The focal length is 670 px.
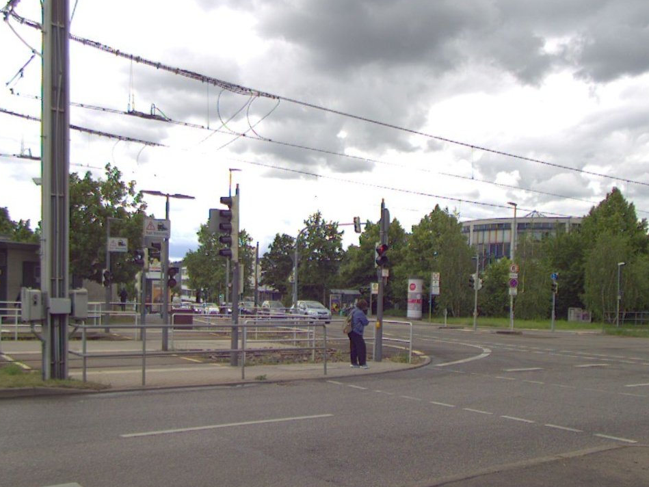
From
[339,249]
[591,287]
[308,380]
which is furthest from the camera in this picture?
[339,249]

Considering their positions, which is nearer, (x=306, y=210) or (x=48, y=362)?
(x=48, y=362)

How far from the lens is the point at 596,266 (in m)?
56.5

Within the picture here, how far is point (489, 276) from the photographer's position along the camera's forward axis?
7174 centimetres

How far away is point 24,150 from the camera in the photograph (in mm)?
21114

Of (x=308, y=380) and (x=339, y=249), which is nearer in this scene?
(x=308, y=380)

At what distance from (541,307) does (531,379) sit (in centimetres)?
4673

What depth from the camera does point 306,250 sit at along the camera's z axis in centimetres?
7611

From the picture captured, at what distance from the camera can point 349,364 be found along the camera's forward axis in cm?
1464

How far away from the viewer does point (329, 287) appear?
7453 centimetres

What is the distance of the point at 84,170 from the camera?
31131mm

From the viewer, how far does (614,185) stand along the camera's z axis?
231 ft

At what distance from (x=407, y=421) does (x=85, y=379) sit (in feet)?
17.2

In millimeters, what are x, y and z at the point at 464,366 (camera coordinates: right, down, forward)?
(3149, 2694, 15402)

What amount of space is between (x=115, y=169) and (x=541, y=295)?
38.0 metres

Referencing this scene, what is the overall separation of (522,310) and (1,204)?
46.4 m

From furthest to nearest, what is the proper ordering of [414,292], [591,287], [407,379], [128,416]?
1. [414,292]
2. [591,287]
3. [407,379]
4. [128,416]

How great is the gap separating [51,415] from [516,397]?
680cm

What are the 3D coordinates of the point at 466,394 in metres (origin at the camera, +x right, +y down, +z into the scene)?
(2.23, 2.30, 10.73)

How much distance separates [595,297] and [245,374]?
51658 millimetres

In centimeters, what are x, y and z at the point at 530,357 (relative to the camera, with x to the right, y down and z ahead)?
(565, 304, 1895)

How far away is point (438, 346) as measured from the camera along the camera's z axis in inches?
851

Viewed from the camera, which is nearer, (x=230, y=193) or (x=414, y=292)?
(x=230, y=193)
